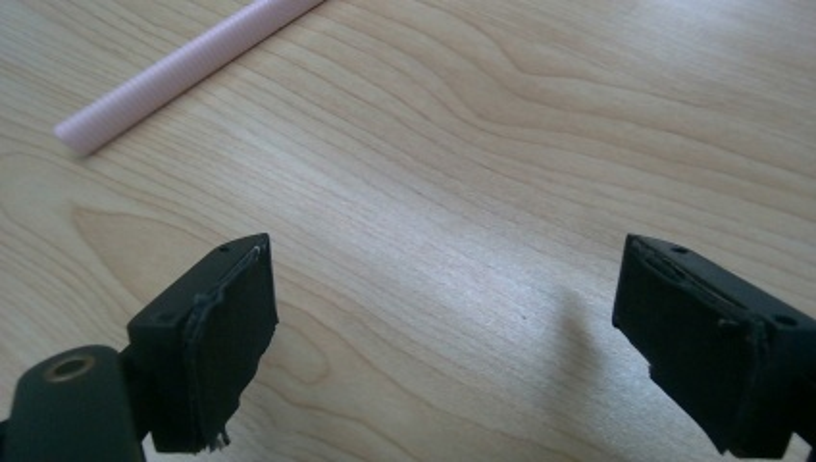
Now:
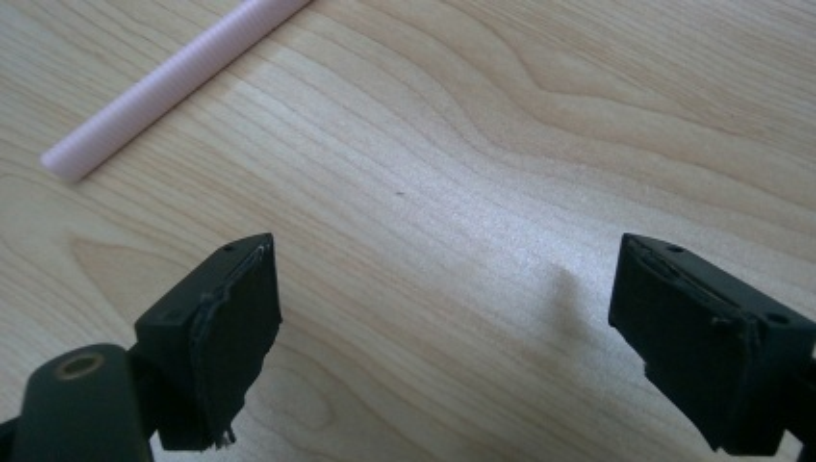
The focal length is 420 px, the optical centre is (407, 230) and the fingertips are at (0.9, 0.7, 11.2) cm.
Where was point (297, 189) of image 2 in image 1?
[297, 159]
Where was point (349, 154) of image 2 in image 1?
[346, 128]
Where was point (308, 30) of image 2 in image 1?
[312, 29]
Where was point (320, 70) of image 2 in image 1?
[321, 60]
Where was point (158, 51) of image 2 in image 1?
[171, 47]
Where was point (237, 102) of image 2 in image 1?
[244, 88]
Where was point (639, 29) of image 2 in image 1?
[605, 25]
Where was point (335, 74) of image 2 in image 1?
[335, 63]
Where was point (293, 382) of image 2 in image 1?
[288, 335]
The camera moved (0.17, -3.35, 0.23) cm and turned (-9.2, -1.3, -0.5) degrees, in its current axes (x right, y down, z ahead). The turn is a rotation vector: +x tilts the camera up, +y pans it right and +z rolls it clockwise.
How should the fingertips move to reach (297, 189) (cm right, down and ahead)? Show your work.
In image 1: (297, 159)
Lens distortion: small
With the camera's turn undone = (297, 159) rotated by (9.2, 1.3, 0.5) degrees = (304, 87)
Disparity in y = 87 - 189 = -102 px
Pixels from centre = 87 - 230 = -143 px
Depth = (focal length * move down - pixels from centre * move ahead) / disparity = (420 * (-3.35) - (-143) * 0.23) / (-102) = (-1407 - (-32.89)) / (-102) = -1374.11 / (-102) = 13.5 cm
Right of the camera = (x - centre x) * depth / focal length = (297 - 407) * 13.5 / 420 = -3.5 cm
Down from the camera = (y - centre y) * depth / focal length = (189 - 230) * 13.5 / 420 = -1.3 cm
From the fingertips = (right, down, depth) - fingertips = (-3.5, -1.3, 13.5) - (0.9, 0.7, 11.2) = (-4.4, -2.0, 2.3) cm
Between the fingers? no
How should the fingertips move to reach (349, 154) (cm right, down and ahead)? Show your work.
In image 1: (346, 128)
Lens distortion: small
With the camera's turn undone = (346, 128) rotated by (9.2, 1.3, 0.5) degrees = (354, 53)
Disparity in y = 53 - 154 = -101 px
Pixels from centre = 53 - 230 = -177 px
Depth = (focal length * move down - pixels from centre * move ahead) / disparity = (420 * (-3.35) - (-177) * 0.23) / (-101) = (-1407 - (-40.71)) / (-101) = -1366.29 / (-101) = 13.5 cm
Right of the camera = (x - centre x) * depth / focal length = (349 - 407) * 13.5 / 420 = -1.9 cm
Down from the camera = (y - centre y) * depth / focal length = (154 - 230) * 13.5 / 420 = -2.4 cm
From the fingertips = (right, down, depth) - fingertips = (-1.9, -2.4, 13.5) - (0.9, 0.7, 11.2) = (-2.8, -3.1, 2.3) cm
Between the fingers? no
